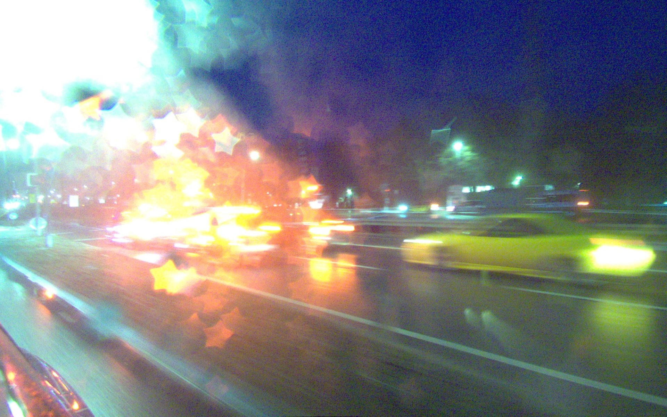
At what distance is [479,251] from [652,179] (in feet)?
77.2

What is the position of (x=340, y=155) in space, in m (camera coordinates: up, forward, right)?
(9.62, 66.05, 2.30)

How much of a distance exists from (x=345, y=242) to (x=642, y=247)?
771 centimetres

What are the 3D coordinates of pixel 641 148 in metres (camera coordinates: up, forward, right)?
(3.45, 20.98, 18.96)

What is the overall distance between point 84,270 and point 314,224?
20.4 ft

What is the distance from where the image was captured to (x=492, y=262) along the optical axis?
23.2 feet

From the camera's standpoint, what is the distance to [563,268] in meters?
6.25

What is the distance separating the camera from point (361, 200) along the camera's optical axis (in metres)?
61.9

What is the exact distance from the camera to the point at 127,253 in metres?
12.1

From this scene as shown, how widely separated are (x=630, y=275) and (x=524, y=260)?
155cm

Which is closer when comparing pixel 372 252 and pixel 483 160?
pixel 372 252

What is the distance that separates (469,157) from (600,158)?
28896 mm

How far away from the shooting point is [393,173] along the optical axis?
2032 inches

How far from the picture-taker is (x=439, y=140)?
177ft

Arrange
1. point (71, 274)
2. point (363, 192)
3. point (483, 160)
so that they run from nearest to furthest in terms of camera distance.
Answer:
point (71, 274), point (483, 160), point (363, 192)

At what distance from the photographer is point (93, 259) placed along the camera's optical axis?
9.70 meters

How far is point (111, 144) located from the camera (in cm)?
2091

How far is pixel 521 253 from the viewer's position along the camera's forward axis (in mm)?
6696

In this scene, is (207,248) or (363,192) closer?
(207,248)

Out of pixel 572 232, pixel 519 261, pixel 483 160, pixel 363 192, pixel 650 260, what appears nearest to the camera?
pixel 650 260

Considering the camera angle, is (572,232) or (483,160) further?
(483,160)

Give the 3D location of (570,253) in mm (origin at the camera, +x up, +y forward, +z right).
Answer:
(-792, 6184, 4322)

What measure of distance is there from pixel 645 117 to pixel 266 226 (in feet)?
81.6
